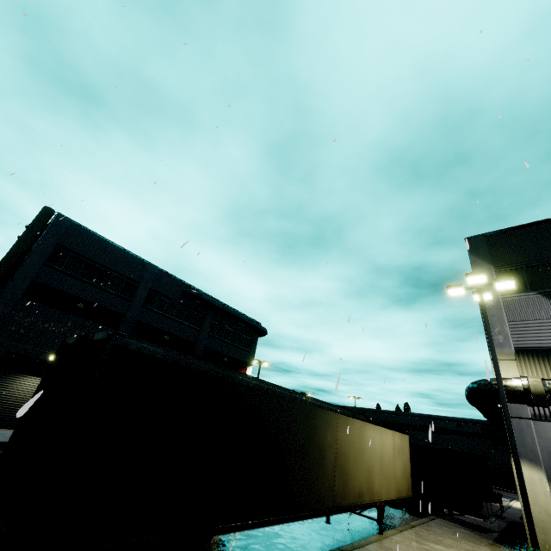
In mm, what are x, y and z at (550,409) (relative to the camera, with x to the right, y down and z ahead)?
(11716, 5702, 11734)

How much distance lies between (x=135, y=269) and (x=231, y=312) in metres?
11.4

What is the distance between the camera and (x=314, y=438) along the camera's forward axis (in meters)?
7.94

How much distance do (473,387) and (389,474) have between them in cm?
571

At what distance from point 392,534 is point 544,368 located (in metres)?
9.77

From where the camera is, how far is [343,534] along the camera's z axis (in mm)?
10539

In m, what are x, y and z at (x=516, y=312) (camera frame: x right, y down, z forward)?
(12.26, 1.90, 13.98)

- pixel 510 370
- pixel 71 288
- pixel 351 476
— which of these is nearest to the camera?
pixel 351 476

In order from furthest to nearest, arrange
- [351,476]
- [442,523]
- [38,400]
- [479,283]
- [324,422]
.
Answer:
[442,523]
[479,283]
[351,476]
[324,422]
[38,400]

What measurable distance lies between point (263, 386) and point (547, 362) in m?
13.9

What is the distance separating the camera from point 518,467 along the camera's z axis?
9.08 meters

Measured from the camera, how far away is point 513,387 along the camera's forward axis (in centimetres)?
1159

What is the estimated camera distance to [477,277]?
1163 centimetres

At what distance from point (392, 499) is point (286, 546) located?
5118 millimetres

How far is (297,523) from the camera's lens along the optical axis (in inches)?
427

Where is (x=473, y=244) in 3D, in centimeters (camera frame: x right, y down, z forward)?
(1198, -191, 1670)

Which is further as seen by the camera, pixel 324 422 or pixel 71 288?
pixel 71 288

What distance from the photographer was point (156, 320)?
87.8 ft

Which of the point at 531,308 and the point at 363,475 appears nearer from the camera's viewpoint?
the point at 363,475

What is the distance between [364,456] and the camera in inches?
395

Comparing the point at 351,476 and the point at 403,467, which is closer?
the point at 351,476

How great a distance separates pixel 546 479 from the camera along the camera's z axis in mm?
10805

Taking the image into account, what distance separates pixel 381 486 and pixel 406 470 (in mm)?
3230
